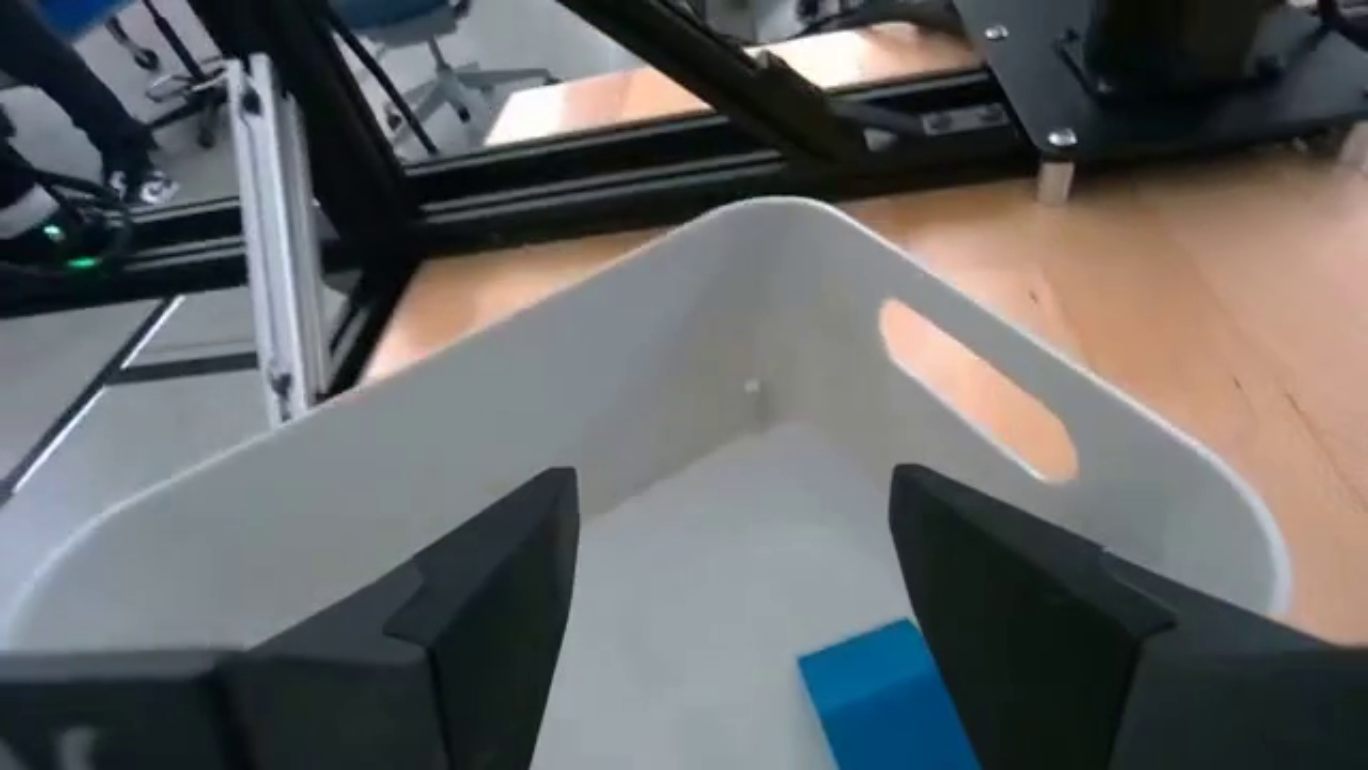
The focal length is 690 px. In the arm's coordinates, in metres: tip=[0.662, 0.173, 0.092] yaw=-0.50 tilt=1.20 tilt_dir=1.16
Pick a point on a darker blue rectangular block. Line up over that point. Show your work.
Darker blue rectangular block: at (890, 689)
Going straight down, the gripper lands at: (802, 694)
Error right in the picture ≈ 0.020 m
Error up in the picture ≈ -0.002 m
Picture right, in the arm's axes = (cos(yaw), sin(yaw)) = (cos(-0.50), sin(-0.50)) = (0.878, -0.479)
Picture up, in the arm's axes = (-sin(yaw), cos(yaw)) = (0.479, 0.878)
Move = error right × picture right + error up × picture up = 0.020 × (0.878, -0.479) + (-0.002) × (0.479, 0.878) = (0.017, -0.011) m
New position = tip + move = (0.662, 0.173) + (0.017, -0.011) = (0.679, 0.162) m
Distance to move = √(0.017² + (-0.011)²) = 0.02025 m
Lined up before moving (within 0.02 m)? 0.02025 ≥ 0.02, so no
